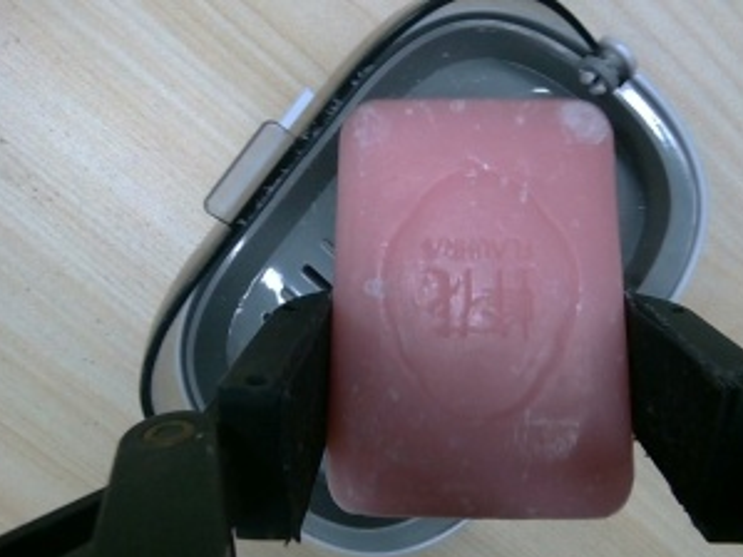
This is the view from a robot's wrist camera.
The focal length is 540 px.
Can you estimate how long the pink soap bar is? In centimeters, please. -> 6.8cm
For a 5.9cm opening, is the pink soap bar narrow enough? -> Yes
